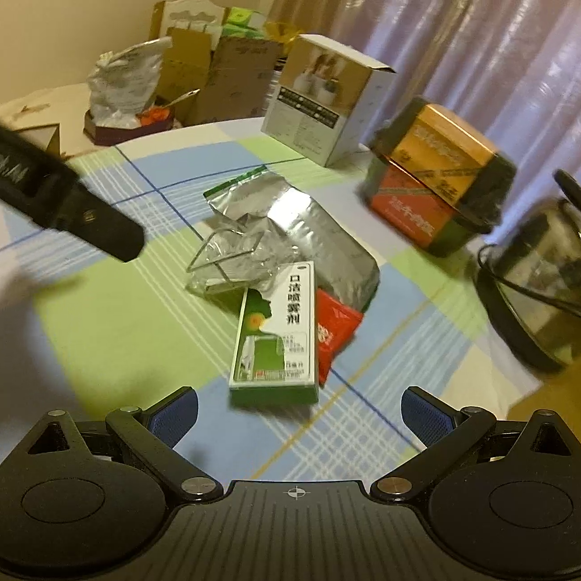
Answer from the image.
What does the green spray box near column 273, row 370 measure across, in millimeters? 53 mm.
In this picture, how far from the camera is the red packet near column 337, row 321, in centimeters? 27.9 cm.
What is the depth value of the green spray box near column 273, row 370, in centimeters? 20.7 cm.
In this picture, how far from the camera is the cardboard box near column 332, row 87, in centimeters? 39.6 cm.
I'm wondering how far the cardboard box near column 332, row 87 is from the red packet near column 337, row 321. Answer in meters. 0.344 m.
